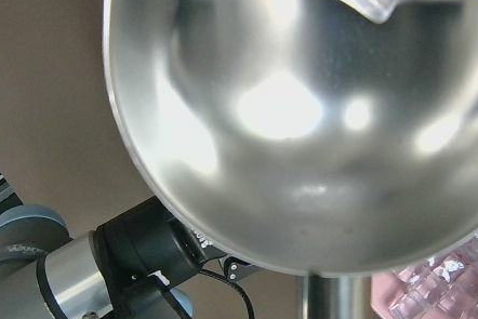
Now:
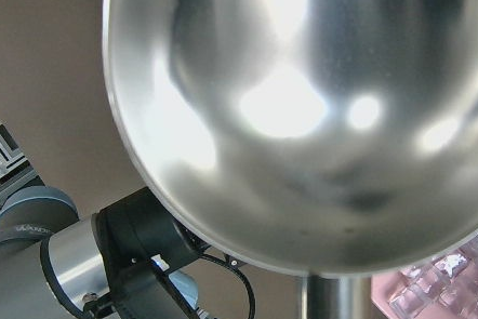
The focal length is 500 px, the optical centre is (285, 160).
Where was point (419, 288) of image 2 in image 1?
[418, 294]
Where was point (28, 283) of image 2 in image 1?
[25, 305]
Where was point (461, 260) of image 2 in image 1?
[458, 265]
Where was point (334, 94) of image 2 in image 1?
moved
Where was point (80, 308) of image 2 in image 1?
out of view
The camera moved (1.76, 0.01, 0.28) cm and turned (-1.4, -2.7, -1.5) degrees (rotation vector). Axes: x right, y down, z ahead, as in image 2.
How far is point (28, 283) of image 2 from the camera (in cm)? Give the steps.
In image 1: (25, 305)
Lens distortion: small
Corrected for the turn = (25, 305) rotated by (1.4, 2.7, 1.5) degrees = (52, 282)
Disparity in x = 52 - 28 = 24 px
Pixels from centre = 52 - 285 = -233 px
Depth = (focal length · move right - pixels from centre · move ahead) / disparity = (500 · 1.76 - (-233) · 0.28) / 24 = (880 - (-65.24)) / 24 = 945.24 / 24 = 39.4 cm
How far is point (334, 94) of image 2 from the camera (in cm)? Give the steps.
In image 1: it moved, so can't triangulate
Depth ≈ 13.5 cm
